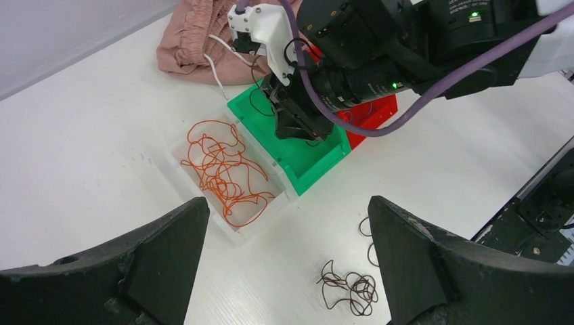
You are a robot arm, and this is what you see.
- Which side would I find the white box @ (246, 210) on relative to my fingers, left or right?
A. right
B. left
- B
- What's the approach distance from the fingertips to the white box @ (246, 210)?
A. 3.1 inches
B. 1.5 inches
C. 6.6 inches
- C
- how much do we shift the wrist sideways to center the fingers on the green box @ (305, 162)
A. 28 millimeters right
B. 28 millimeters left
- A
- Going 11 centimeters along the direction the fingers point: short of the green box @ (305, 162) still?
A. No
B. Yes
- B
